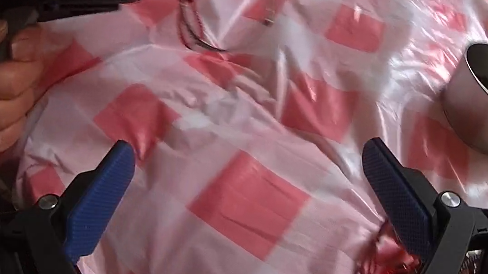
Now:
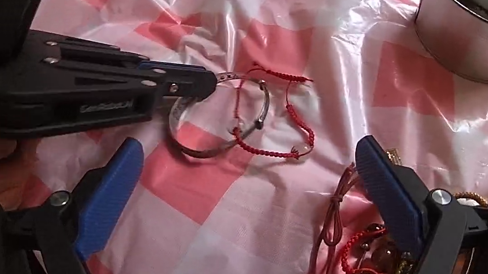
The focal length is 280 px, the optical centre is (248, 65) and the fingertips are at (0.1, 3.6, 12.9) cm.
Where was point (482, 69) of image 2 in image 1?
out of view
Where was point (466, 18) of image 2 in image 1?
[485, 100]
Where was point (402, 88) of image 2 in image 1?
[430, 154]
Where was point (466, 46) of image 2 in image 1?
[482, 124]
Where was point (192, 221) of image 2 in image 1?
[250, 254]
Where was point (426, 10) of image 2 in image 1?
[454, 88]
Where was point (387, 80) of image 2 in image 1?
[419, 147]
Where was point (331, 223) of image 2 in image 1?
[366, 261]
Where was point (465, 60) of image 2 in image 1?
[479, 135]
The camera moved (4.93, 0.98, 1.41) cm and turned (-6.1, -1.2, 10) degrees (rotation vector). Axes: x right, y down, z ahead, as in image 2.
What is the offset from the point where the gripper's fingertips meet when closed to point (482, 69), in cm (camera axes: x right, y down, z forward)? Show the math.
In image 1: out of view, so can't triangulate
Depth by eye ≈ 14.3 cm
Right of the camera ≈ 16.1 cm
Down from the camera ≈ 0.3 cm
Offset = (right, down, depth) - fingertips = (16.1, 0.3, 14.3) - (0.1, 3.6, 12.9) = (16.0, -3.3, 1.4) cm
If I closed now, would that point be between the fingertips? no
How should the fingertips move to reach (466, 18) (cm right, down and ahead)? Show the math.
In image 1: (485, 100)
Lens distortion: too large to triangulate
Depth by eye ≈ 13.4 cm
Right of the camera ≈ 13.6 cm
Down from the camera ≈ -2.9 cm
Offset = (right, down, depth) - fingertips = (13.6, -2.9, 13.4) - (0.1, 3.6, 12.9) = (13.5, -6.5, 0.5) cm
If I closed now, would that point be between the fingertips? no
